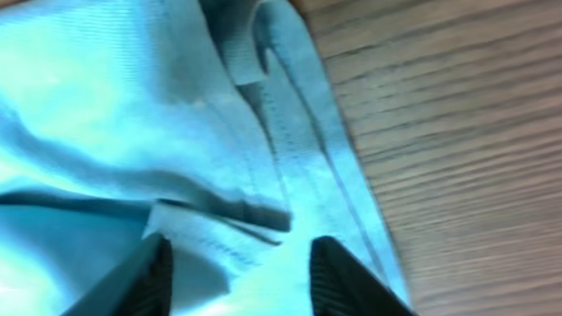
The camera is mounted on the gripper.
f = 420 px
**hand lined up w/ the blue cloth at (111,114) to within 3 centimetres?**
no

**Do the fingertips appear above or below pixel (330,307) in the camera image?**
The fingertips appear above pixel (330,307) in the camera image.

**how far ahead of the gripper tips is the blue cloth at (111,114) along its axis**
Estimated 4.0 centimetres.

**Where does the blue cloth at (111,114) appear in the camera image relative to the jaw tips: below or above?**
The blue cloth at (111,114) appears above the jaw tips in the camera image.

